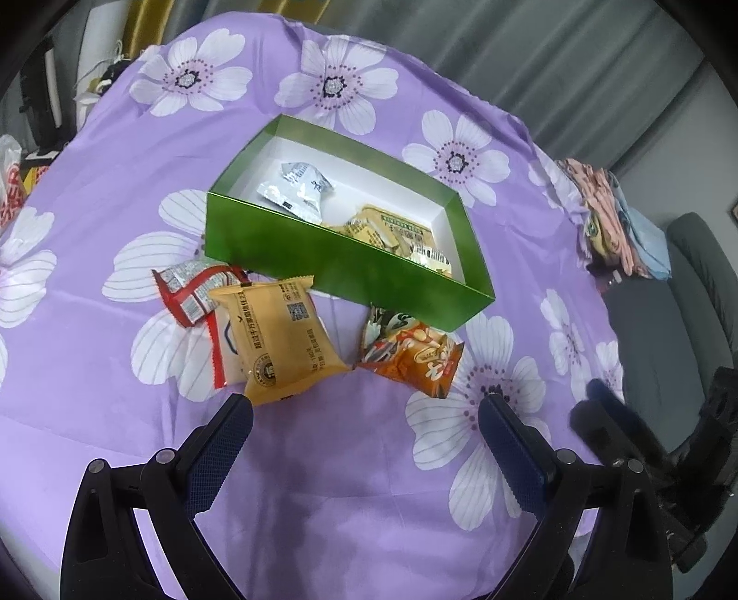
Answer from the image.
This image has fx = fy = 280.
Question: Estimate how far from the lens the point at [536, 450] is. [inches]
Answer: approximately 2.6 in

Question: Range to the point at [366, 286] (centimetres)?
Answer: approximately 24.8 cm

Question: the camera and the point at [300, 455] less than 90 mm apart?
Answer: no

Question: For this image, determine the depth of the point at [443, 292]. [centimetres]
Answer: approximately 24.9 cm

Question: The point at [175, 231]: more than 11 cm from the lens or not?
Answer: yes

